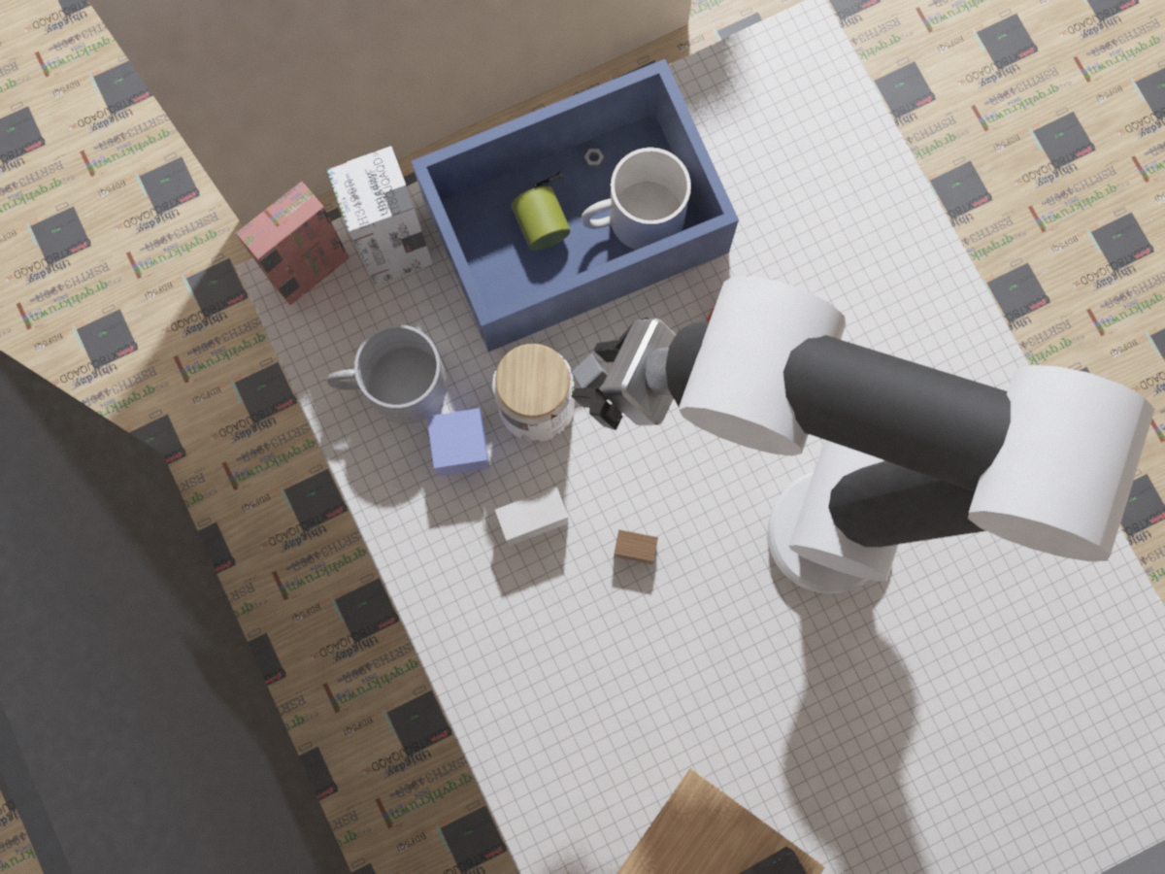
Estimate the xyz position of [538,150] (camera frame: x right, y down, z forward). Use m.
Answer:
(-0.050, -0.327, 1.809)

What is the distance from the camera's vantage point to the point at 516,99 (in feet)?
8.266

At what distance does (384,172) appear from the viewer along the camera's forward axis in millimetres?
1633

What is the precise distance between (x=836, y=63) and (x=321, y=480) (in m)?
1.028

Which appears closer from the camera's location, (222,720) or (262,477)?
(222,720)

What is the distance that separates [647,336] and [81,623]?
2.128 feet

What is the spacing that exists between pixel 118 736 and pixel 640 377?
61.7 cm

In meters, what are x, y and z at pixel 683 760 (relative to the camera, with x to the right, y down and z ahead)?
(0.110, 0.351, 1.720)

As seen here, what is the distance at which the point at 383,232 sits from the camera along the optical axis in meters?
1.663

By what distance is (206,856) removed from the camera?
160.4 centimetres

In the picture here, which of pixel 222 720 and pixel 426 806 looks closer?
pixel 222 720

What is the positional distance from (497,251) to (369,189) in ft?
0.757

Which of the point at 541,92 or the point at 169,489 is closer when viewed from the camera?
the point at 169,489

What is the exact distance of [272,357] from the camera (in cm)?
246.1

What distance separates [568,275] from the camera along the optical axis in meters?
1.816

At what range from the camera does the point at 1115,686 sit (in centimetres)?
173.3

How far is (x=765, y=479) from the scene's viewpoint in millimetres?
1776
